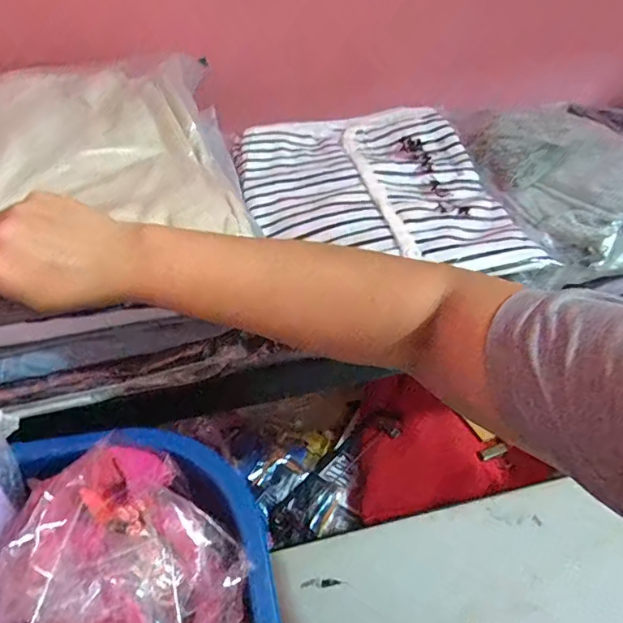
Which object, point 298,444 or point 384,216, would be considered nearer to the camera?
point 384,216

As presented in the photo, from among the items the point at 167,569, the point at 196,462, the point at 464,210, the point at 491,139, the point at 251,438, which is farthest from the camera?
the point at 251,438

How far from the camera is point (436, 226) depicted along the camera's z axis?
462mm

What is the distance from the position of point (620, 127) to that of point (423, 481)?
0.74 meters

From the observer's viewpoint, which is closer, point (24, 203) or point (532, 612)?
point (24, 203)

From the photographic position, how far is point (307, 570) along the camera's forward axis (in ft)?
1.77

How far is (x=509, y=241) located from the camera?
455 mm

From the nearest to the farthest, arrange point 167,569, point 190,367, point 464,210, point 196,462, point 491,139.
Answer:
point 167,569 < point 196,462 < point 190,367 < point 464,210 < point 491,139

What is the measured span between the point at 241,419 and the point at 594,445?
0.99 m

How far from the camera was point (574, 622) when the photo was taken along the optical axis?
491 millimetres

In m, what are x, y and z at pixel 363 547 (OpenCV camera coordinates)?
(0.058, 0.260, 0.549)

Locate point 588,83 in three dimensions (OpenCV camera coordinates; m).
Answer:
(0.402, -0.332, 0.721)

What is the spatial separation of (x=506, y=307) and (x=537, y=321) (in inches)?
0.91

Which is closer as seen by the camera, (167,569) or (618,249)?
(167,569)

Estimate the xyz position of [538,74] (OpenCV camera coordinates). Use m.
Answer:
(0.332, -0.347, 0.726)

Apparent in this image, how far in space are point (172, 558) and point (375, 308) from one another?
186mm

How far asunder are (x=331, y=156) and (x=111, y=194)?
0.812 feet

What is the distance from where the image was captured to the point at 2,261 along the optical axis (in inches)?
11.67

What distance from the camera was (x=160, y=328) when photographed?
42.0cm

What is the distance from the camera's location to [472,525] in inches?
22.27

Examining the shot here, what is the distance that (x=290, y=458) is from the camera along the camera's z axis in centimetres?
111.3

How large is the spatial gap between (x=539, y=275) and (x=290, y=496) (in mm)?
762

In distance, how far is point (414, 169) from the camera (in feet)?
1.75
